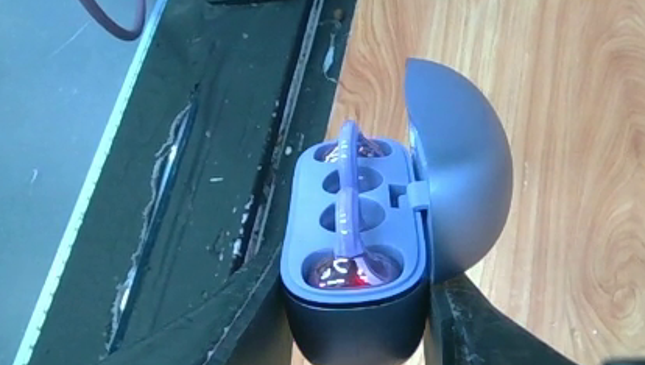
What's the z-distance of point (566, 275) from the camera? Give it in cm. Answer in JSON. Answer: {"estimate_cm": 29.9}
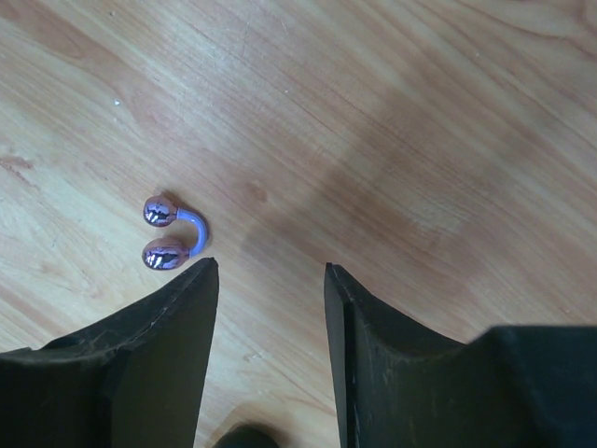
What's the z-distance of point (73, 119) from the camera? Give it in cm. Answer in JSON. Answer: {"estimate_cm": 15.6}
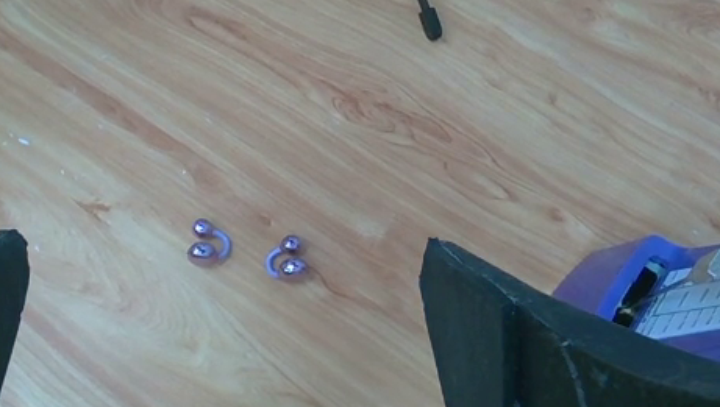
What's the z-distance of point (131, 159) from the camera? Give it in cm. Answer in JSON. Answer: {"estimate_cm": 43.1}
